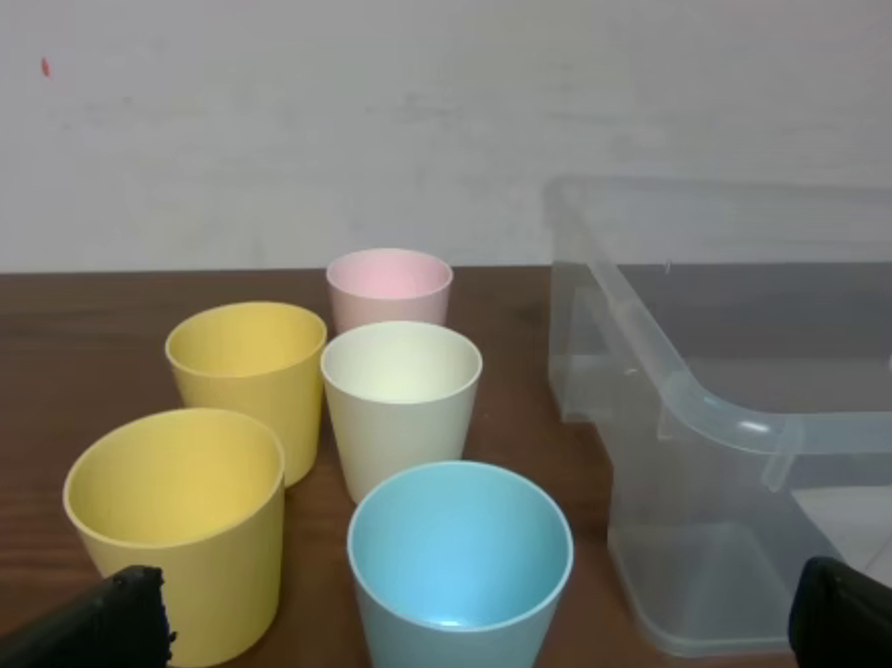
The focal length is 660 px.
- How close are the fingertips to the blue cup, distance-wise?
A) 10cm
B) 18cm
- B
